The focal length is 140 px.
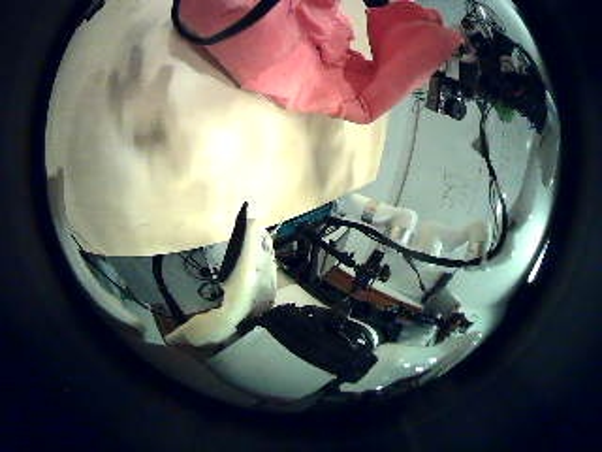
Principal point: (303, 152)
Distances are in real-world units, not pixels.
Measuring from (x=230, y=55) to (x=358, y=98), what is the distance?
0.719 feet

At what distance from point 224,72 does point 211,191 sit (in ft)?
0.525

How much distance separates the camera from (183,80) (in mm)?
121

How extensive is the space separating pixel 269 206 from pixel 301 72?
0.803ft

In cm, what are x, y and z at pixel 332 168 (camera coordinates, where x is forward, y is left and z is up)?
(39.8, -8.2, -4.5)

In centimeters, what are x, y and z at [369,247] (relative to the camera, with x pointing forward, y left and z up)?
(122.4, -69.3, -99.2)

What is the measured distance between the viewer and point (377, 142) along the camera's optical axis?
2.216 ft

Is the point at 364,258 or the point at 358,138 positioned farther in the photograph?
the point at 364,258

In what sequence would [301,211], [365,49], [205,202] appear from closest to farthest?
[205,202] → [301,211] → [365,49]

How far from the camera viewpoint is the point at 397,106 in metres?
1.054

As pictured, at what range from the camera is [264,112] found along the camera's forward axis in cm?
21.2

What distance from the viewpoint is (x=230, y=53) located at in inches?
4.71

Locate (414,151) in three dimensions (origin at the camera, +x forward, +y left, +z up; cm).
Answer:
(99.0, -92.5, 0.8)

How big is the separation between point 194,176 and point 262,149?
108 mm

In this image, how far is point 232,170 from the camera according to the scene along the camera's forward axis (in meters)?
0.194

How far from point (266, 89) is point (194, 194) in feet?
0.568

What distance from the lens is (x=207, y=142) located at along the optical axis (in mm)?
161

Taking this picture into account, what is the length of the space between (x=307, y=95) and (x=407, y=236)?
20.05 inches

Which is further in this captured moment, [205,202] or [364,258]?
[364,258]

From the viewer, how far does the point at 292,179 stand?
0.292 meters

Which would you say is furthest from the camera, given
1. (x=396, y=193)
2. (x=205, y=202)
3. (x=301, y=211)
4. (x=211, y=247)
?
(x=396, y=193)

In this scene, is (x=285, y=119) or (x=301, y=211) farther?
(x=301, y=211)

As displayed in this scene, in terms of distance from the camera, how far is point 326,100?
0.237m
